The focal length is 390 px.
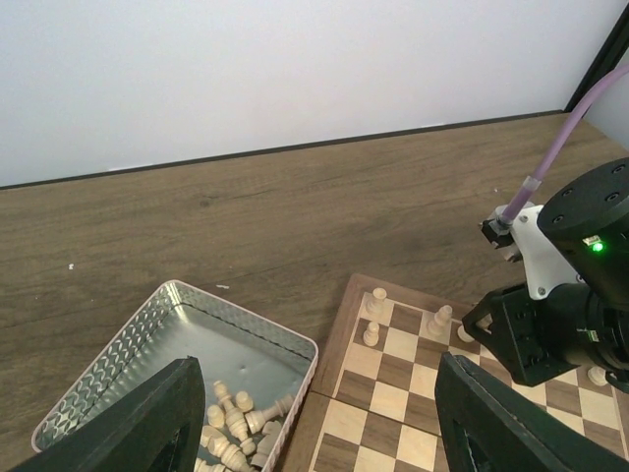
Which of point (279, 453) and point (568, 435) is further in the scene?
point (279, 453)

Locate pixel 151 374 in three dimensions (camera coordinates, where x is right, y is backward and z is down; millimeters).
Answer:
(-160, -368, 130)

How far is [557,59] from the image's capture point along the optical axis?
0.710 m

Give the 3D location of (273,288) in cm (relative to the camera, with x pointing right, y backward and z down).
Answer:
(-5.2, -44.7, 5.7)

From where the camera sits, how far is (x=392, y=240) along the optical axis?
0.508 meters

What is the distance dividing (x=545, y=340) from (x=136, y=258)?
1.415ft

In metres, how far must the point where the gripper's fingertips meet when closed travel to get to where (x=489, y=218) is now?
0.263

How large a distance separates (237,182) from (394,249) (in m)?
0.248

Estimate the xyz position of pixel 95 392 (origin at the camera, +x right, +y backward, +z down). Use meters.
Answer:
(-0.201, -0.343, 0.138)

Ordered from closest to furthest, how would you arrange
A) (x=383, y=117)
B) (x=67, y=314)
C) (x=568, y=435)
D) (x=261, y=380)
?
(x=568, y=435) → (x=261, y=380) → (x=67, y=314) → (x=383, y=117)

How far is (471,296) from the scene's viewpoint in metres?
0.454

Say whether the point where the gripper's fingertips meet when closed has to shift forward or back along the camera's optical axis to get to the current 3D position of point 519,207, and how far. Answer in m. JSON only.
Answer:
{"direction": "forward", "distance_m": 0.184}

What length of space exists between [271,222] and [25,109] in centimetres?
35.1

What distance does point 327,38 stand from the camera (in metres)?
0.550

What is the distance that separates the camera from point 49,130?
0.523 meters

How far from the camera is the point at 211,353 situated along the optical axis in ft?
1.264

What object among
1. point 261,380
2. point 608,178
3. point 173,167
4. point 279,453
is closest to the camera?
point 608,178

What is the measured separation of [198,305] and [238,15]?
1.207 ft

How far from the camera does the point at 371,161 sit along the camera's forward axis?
619 mm

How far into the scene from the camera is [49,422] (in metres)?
0.300

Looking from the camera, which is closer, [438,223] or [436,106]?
[438,223]

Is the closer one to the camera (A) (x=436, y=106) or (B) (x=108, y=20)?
(B) (x=108, y=20)

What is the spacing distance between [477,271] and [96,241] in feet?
1.565

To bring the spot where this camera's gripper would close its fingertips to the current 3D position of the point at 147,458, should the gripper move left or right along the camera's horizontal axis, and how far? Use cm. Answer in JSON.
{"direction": "left", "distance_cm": 3.1}

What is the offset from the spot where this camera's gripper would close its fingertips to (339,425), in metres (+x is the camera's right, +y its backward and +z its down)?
(0.017, -0.231, 0.124)

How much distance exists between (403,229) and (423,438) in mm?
270

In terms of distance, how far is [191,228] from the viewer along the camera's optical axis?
0.502m
